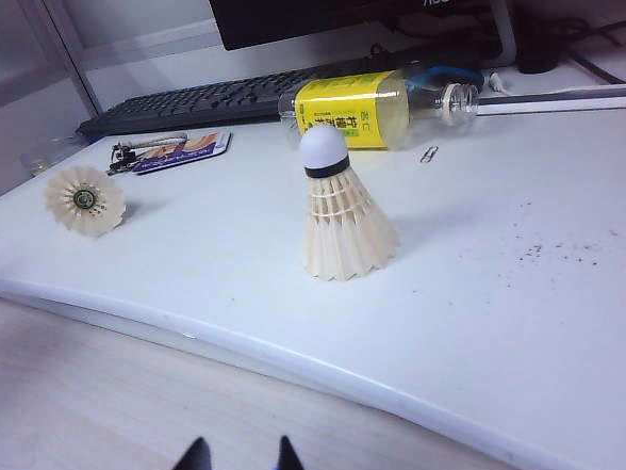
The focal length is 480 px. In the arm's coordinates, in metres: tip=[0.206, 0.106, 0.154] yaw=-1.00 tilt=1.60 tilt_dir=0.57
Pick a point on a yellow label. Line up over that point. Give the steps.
Yellow label: at (341, 101)
Going straight down, the gripper lands: below the picture
Error right in the picture ≈ 0.039 m
Error up in the picture ≈ 0.358 m
Picture right, in the arm's axes = (cos(yaw), sin(yaw)) = (cos(-1.00), sin(-1.00)) = (0.540, -0.841)
Picture up, in the arm's axes = (-sin(yaw), cos(yaw)) = (0.841, 0.540)
Move = error right · picture right + error up · picture up = 0.039 · (0.540, -0.841) + 0.358 · (0.841, 0.540) = (0.322, 0.161) m
Goal = tip + move = (0.206, 0.106) + (0.322, 0.161) = (0.528, 0.267) m
Distance to move = √(0.322² + 0.161²) = 0.360 m
Lined up before moving (within 0.02 m)? 0.360 ≥ 0.02, so no
